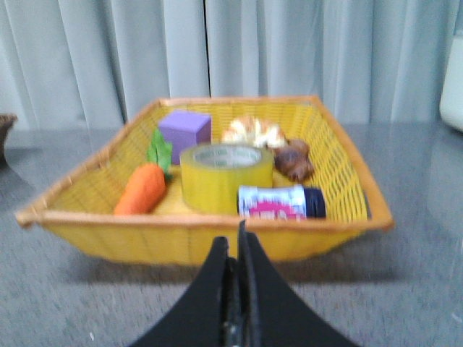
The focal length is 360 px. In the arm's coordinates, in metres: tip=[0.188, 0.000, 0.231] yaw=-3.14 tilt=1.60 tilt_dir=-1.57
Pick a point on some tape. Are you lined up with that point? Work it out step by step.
Tape: pixel (214, 169)
Going straight down, the gripper lands: below the picture
Gap right in the picture ≈ -0.026 m
Gap up in the picture ≈ 0.254 m
Picture right, in the arm's axes = (cos(yaw), sin(yaw)) = (cos(-3.14), sin(-3.14)) = (-1.000, -0.002)
Picture up, in the arm's axes = (-sin(yaw), cos(yaw)) = (0.002, -1.000)
Move = gap right · picture right + gap up · picture up = -0.026 · (-1.000, -0.002) + 0.254 · (0.002, -1.000) = (0.027, -0.254) m
Goal = tip + move = (0.188, 0.000) + (0.027, -0.254) = (0.215, -0.254) m
Length of the move = √(0.027² + (-0.254)²) = 0.255 m
Lined up (within 0.02 m)? 0.255 ≥ 0.02, so no
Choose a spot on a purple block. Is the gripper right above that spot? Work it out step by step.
Purple block: pixel (184, 128)
Going straight down, the gripper lands: below the picture
Gap right in the picture ≈ -0.072 m
Gap up in the picture ≈ 0.380 m
Picture right, in the arm's axes = (cos(yaw), sin(yaw)) = (cos(-3.14), sin(-3.14)) = (-1.000, -0.002)
Picture up, in the arm's axes = (-sin(yaw), cos(yaw)) = (0.002, -1.000)
Move = gap right · picture right + gap up · picture up = -0.072 · (-1.000, -0.002) + 0.380 · (0.002, -1.000) = (0.073, -0.380) m
Goal = tip + move = (0.188, 0.000) + (0.073, -0.380) = (0.261, -0.380) m
Length of the move = √(0.073² + (-0.380)²) = 0.387 m
Lined up (within 0.02 m)? 0.387 ≥ 0.02, so no
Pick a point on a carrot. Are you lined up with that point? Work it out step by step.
Carrot: pixel (145, 188)
Going straight down, the gripper lands: below the picture
Gap right in the picture ≈ -0.106 m
Gap up in the picture ≈ 0.267 m
Picture right, in the arm's axes = (cos(yaw), sin(yaw)) = (cos(-3.14), sin(-3.14)) = (-1.000, -0.002)
Picture up, in the arm's axes = (-sin(yaw), cos(yaw)) = (0.002, -1.000)
Move = gap right · picture right + gap up · picture up = -0.106 · (-1.000, -0.002) + 0.267 · (0.002, -1.000) = (0.107, -0.267) m
Goal = tip + move = (0.188, 0.000) + (0.107, -0.267) = (0.295, -0.267) m
Length of the move = √(0.107² + (-0.267)²) = 0.288 m
Lined up (within 0.02 m)? 0.288 ≥ 0.02, so no
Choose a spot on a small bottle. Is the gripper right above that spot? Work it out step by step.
Small bottle: pixel (298, 202)
Going straight down, the gripper lands: below the picture
Gap right in the picture ≈ 0.051 m
Gap up in the picture ≈ 0.190 m
Picture right, in the arm's axes = (cos(yaw), sin(yaw)) = (cos(-3.14), sin(-3.14)) = (-1.000, -0.002)
Picture up, in the arm's axes = (-sin(yaw), cos(yaw)) = (0.002, -1.000)
Move = gap right · picture right + gap up · picture up = 0.051 · (-1.000, -0.002) + 0.190 · (0.002, -1.000) = (-0.051, -0.190) m
Goal = tip + move = (0.188, 0.000) + (-0.051, -0.190) = (0.137, -0.190) m
Length of the move = √((-0.051)² + (-0.190)²) = 0.197 m
Lined up (within 0.02 m)? 0.197 ≥ 0.02, so no
